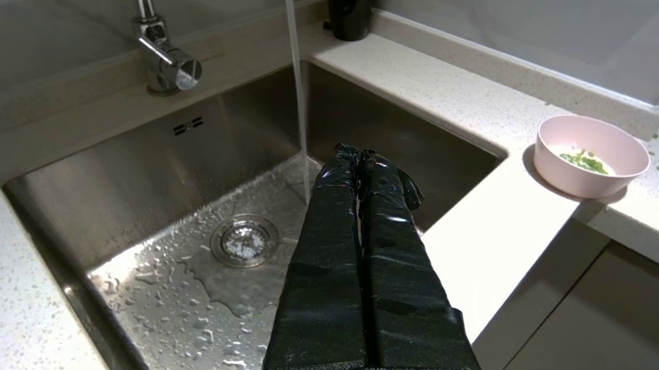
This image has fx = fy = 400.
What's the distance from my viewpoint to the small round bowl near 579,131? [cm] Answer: It's 51.5 centimeters away.
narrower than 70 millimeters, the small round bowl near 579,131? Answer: no
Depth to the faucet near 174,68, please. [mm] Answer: Maybe 525 millimeters.
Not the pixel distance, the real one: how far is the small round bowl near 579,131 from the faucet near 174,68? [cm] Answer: Close to 53.4 centimeters.
